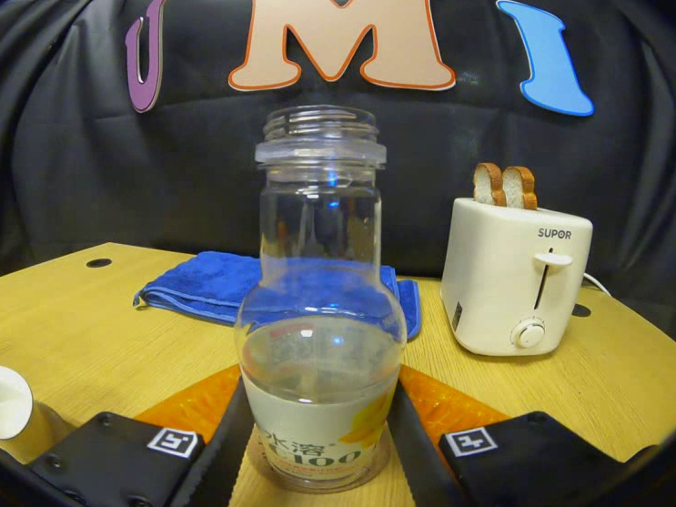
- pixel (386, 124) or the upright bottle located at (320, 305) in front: the upright bottle located at (320, 305)
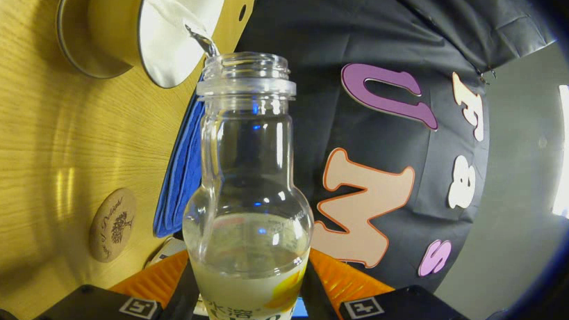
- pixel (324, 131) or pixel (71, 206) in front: pixel (71, 206)
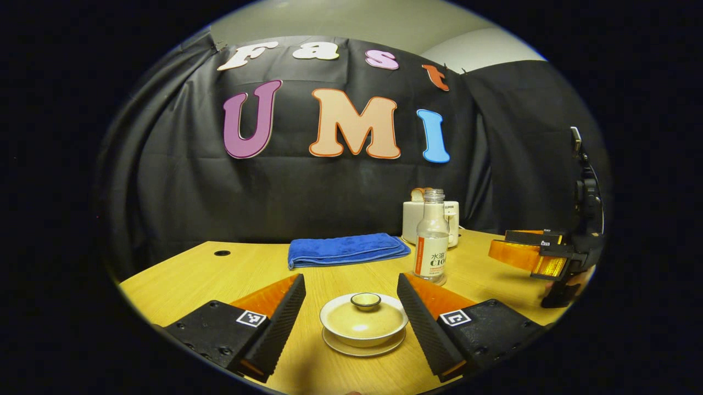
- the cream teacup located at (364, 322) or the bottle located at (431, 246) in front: the cream teacup
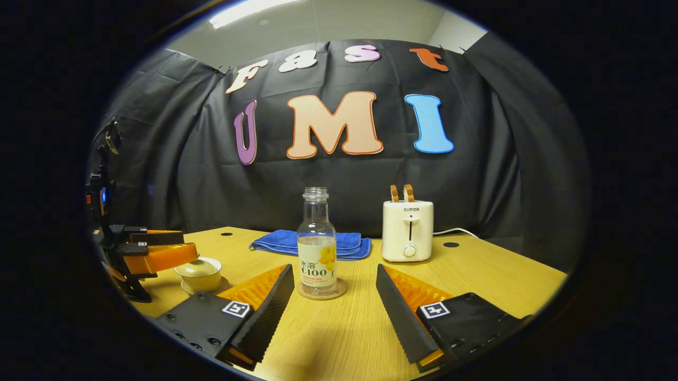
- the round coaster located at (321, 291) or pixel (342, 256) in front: the round coaster located at (321, 291)
